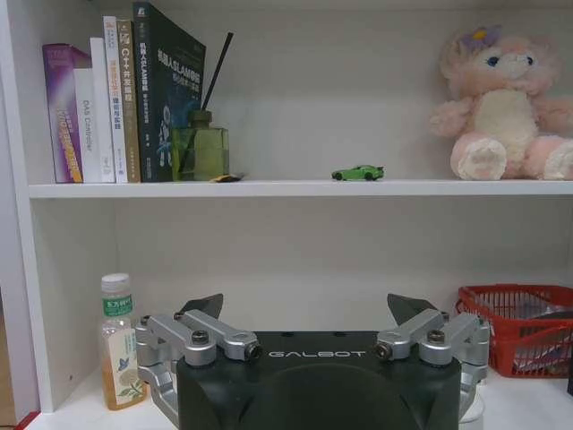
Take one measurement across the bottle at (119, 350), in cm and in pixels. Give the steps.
Real size ≈ 20.5 cm
Endpoints: (109, 274), (127, 405)
Size in pixels = sqrt((127 - 109)^2 + (405 - 274)^2) = 132 px
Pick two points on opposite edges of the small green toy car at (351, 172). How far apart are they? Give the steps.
Real size ≈ 7.9 cm
Endpoints: (332, 172), (383, 172)
Size in pixels = 383 - 332 = 51 px
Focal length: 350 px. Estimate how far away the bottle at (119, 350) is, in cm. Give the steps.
Depth = focal length * real size / size in pixels = 350 * 20.5 / 132 = 54.4 cm
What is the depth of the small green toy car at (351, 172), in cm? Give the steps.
Depth = focal length * real size / size in pixels = 350 * 7.9 / 51 = 54.2 cm
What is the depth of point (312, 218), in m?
0.730
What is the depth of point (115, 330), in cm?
52.4
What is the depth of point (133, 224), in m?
0.730
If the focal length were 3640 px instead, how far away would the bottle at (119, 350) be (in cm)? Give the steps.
Depth = focal length * real size / size in pixels = 3640 * 20.5 / 132 = 565.3 cm
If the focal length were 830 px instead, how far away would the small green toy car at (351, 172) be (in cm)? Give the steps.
Depth = focal length * real size / size in pixels = 830 * 7.9 / 51 = 128.6 cm
